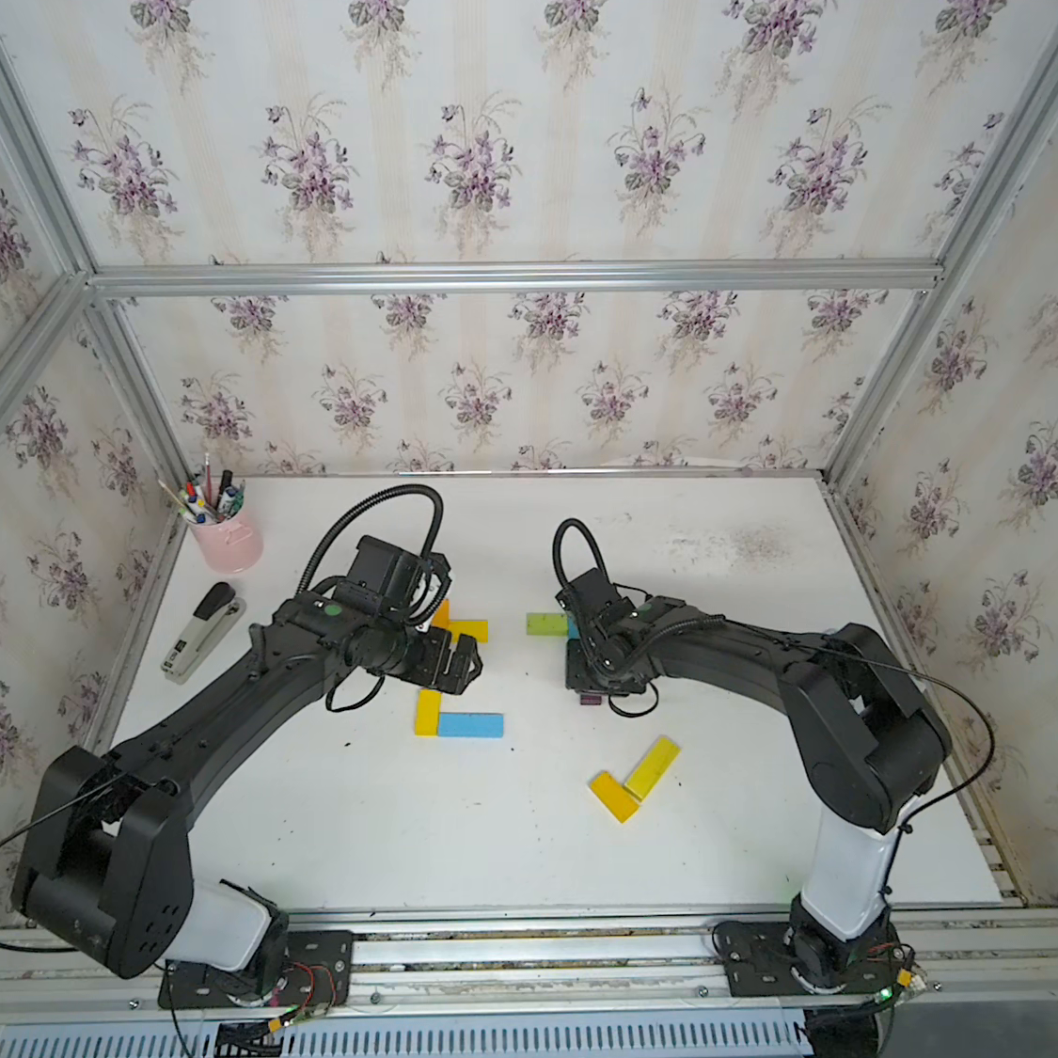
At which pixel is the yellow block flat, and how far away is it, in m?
(427, 702), 0.958 m
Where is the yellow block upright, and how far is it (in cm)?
(480, 629), 103.9 cm
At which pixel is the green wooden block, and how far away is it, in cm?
(538, 623), 102.2 cm
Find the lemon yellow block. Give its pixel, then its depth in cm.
(650, 774), 88.3 cm
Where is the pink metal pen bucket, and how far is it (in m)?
(235, 544), 1.048 m
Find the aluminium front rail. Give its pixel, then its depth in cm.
(995, 966), 75.8 cm
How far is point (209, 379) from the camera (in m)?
1.13
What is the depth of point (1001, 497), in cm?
91.5
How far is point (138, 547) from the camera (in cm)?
113.7
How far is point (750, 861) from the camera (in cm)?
83.2
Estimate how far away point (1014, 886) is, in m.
0.83
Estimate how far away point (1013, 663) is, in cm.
89.4
